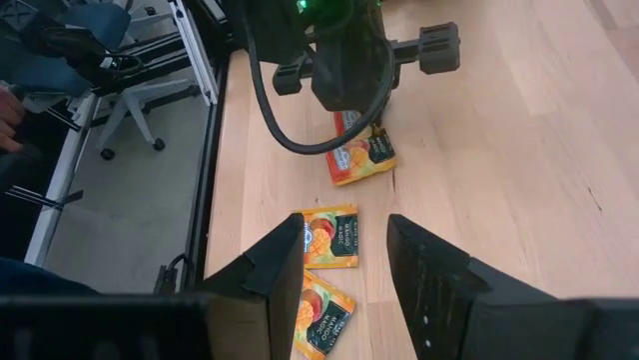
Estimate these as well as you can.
distance from camera to the point at column 582, row 71?
Answer:
about 328 millimetres
distance from camera to the point at column 199, row 232?
Answer:
about 401 millimetres
distance from camera to the point at column 147, row 64?
Answer:
about 585 millimetres
distance from camera to the point at column 460, row 185?
Answer:
about 321 millimetres
distance from camera to the point at column 186, row 270?
Answer:
about 379 millimetres
distance from camera to the point at column 308, row 318?
Answer:
about 310 millimetres
In this picture, how far from the camera is the point at column 131, row 173?
Answer:
about 1789 millimetres
